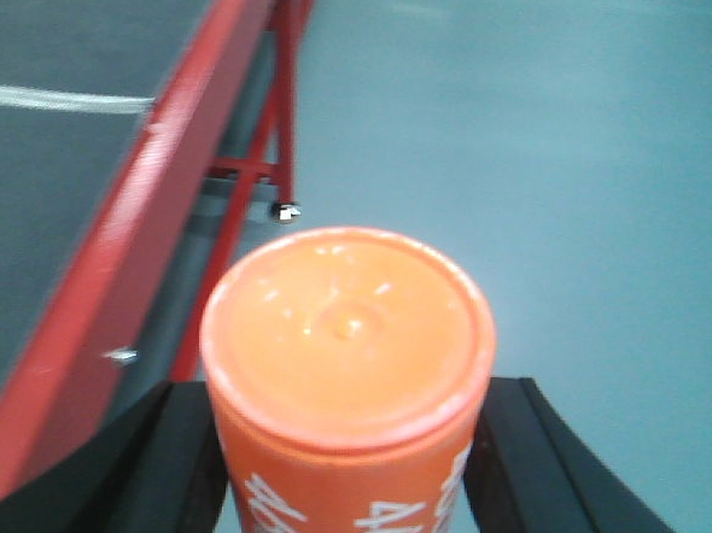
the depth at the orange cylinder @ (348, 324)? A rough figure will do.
Its depth is about 10 cm.

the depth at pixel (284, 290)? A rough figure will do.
Its depth is about 11 cm.

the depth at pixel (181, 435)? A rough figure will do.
Its depth is about 10 cm.

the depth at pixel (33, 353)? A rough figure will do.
Its depth is about 40 cm.

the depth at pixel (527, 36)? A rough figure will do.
Its depth is about 220 cm.

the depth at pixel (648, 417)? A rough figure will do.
Its depth is about 131 cm.

